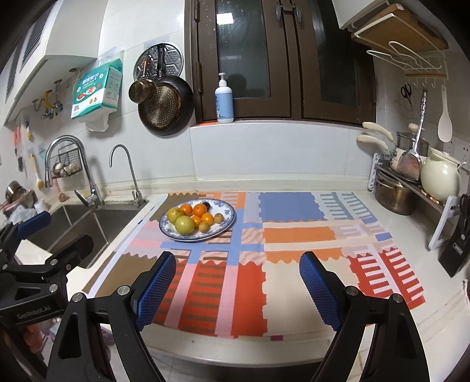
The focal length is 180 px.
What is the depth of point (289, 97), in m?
0.566
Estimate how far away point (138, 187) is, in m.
0.697
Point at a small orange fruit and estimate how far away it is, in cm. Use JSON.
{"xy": [199, 208], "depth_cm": 49.8}
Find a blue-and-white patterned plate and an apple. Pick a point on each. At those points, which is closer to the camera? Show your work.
Blue-and-white patterned plate: pixel (217, 206), depth ≈ 55.4 cm
Apple: pixel (185, 224), depth ≈ 41.9 cm
Depths: 41.9 < 55.4
Answer: apple
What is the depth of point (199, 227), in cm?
44.6
